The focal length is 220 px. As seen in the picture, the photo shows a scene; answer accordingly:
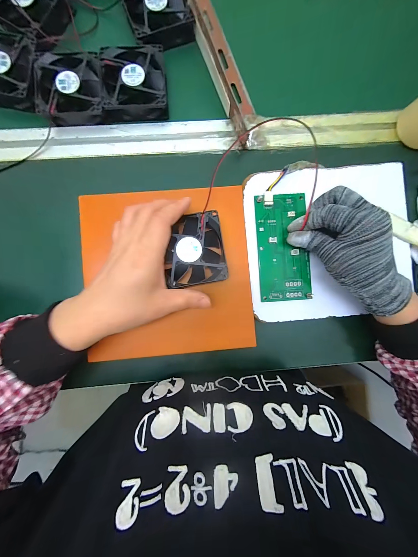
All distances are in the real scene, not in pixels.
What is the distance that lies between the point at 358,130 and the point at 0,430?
55.0 cm

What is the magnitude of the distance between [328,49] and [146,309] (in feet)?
1.790

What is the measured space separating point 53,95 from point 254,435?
1.432ft

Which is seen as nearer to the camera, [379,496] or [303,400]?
[379,496]

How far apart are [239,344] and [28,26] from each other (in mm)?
472

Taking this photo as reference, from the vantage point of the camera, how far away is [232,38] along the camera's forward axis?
43.0 cm

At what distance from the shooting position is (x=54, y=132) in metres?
0.284

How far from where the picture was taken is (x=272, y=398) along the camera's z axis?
0.211 meters

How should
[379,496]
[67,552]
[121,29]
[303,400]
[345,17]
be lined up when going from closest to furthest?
1. [67,552]
2. [379,496]
3. [303,400]
4. [121,29]
5. [345,17]

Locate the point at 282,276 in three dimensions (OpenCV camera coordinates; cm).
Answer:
(9.3, -0.2, 27.1)

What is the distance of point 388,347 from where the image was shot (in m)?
0.266

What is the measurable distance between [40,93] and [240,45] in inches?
15.70

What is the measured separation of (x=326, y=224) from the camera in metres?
0.226

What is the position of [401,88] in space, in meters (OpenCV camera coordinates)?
(0.301, -0.298, 0.337)

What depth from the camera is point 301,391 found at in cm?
22.3

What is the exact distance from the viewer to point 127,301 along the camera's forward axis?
0.639ft

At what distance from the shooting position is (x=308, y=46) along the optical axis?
0.396 m

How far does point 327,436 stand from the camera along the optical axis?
0.187 meters

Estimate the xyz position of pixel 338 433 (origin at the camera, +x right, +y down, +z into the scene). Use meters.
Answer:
(0.115, 0.137, 0.191)

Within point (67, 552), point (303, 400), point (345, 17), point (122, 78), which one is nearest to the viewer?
point (67, 552)

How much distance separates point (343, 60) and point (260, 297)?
0.451 metres

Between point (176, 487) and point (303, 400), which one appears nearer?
point (176, 487)
